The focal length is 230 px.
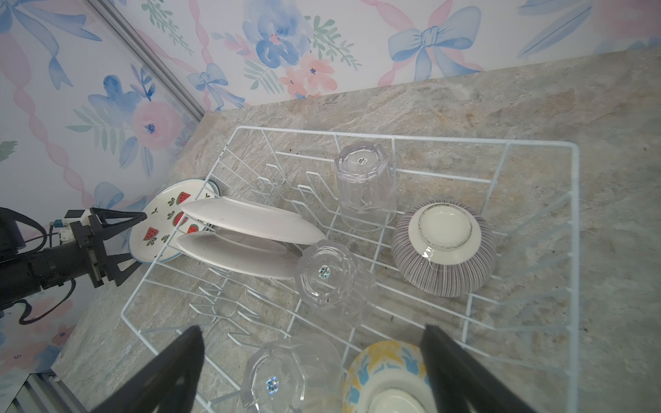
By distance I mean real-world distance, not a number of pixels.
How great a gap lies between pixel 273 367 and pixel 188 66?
2.400 ft

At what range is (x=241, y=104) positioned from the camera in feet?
2.30

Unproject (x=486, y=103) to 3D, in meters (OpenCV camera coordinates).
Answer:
(0.295, -0.163, 0.390)

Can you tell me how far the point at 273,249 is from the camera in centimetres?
29.5

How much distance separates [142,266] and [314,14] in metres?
0.62

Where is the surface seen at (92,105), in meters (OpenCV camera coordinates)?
(-0.530, -0.230, 0.560)

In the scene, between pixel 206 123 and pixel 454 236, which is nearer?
pixel 454 236

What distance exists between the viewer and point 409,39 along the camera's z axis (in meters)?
0.42

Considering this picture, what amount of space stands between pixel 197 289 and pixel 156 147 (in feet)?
1.56

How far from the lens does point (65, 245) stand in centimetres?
37.9

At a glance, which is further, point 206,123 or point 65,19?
point 206,123

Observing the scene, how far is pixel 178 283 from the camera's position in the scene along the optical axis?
0.47m

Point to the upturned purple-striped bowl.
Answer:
(444,247)

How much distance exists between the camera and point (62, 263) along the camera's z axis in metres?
0.37

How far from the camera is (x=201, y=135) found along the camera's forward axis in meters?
0.71

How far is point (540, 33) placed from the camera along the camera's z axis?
1.183 ft

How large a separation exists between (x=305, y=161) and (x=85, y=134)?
532mm

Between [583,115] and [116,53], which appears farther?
[116,53]
